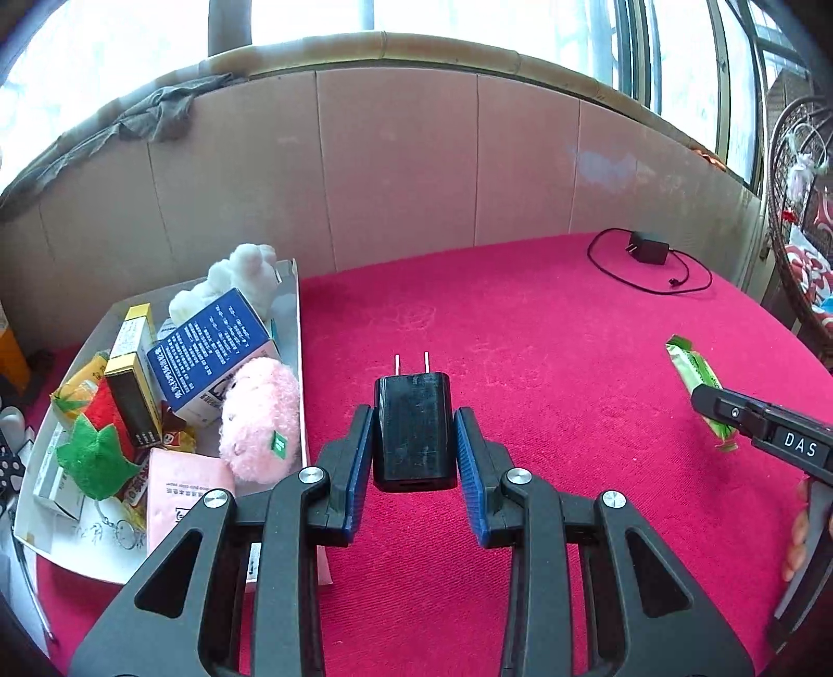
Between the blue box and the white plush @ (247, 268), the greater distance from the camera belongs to the white plush.
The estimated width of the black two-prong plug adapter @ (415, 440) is 2.9 cm.
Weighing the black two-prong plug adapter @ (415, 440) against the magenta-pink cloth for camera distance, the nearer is the black two-prong plug adapter.
